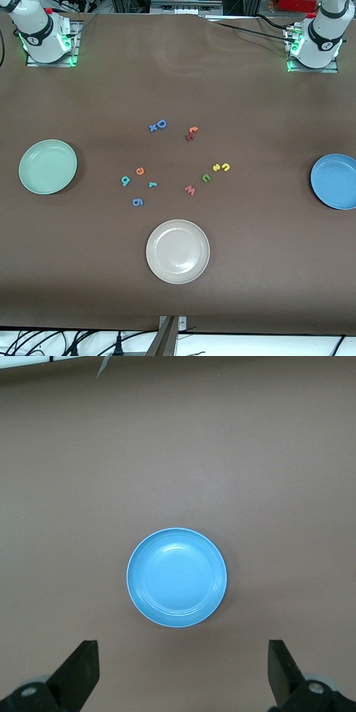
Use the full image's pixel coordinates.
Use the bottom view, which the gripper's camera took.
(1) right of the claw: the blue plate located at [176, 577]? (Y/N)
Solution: N
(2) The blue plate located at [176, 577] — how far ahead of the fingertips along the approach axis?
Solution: 415 mm
